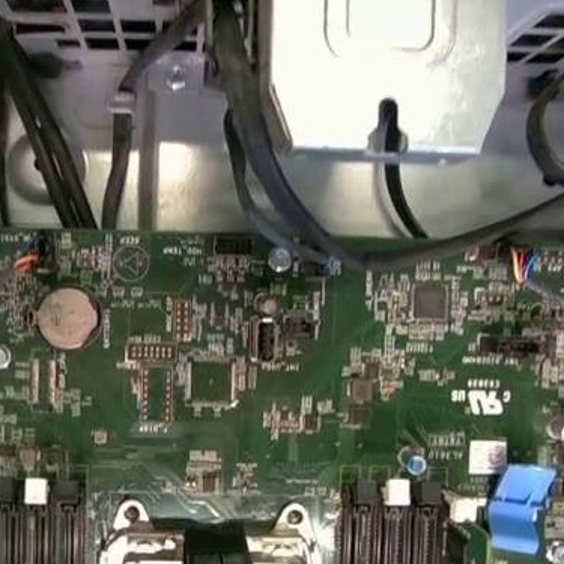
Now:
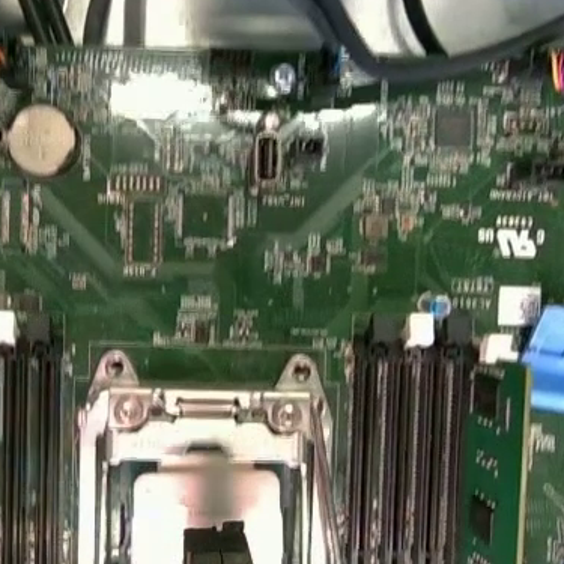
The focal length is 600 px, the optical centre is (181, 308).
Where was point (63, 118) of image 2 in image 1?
[87, 298]
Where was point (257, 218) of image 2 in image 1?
[257, 382]
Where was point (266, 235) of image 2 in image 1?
[265, 397]
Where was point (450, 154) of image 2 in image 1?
[427, 324]
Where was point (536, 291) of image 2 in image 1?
[502, 444]
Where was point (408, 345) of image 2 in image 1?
[387, 503]
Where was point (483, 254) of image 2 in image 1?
[456, 412]
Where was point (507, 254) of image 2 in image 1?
[477, 412]
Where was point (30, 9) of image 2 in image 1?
[54, 188]
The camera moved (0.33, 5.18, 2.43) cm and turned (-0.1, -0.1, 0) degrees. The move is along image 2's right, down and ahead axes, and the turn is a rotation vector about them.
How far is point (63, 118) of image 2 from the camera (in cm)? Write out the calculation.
Match in image 1: (87, 298)
Lens distortion: small
With the camera's turn undone = (87, 298) rotated by (0.1, 0.1, 0) degrees = (88, 297)
Shift in y = 297 − 118 = 179 px
Pixels from centre = 297 − 308 = -11 px
Depth = (focal length × move down − pixels from centre × move ahead) / shift = (600 × 5.18 − (-11) × 2.43) / 179 = (3108 − (-26.73)) / 179 = 3134.73 / 179 = 17.5 cm
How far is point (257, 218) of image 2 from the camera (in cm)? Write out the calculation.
Match in image 1: (257, 382)
Lens distortion: small
With the camera's turn undone = (257, 382) rotated by (0.1, 0.1, 0) degrees = (258, 381)
Shift in y = 381 − 218 = 163 px
Pixels from centre = 381 − 308 = 73 px
Depth = (focal length × move down − pixels from centre × move ahead) / shift = (600 × 5.18 − 73 × 2.43) / 163 = (3108 − 177.39) / 163 = 2930.61 / 163 = 18.0 cm
